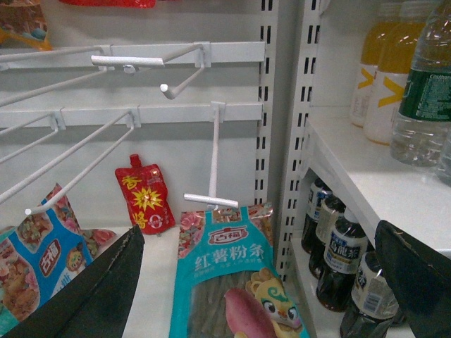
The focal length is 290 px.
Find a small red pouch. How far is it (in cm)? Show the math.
Position in the image: (144, 200)
Endpoints: (125, 201), (166, 187)
Span in the image = √((166 − 125)² + (201 − 187)²) = 43 px
Physical span ≈ 9.0 cm
Depth = focal length × physical span / span in the image = 290 × 9.0 / 43 = 60.7 cm
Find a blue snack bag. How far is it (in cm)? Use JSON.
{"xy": [232, 289], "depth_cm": 42.8}
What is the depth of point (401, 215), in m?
0.28
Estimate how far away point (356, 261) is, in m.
0.44
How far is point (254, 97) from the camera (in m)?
0.51
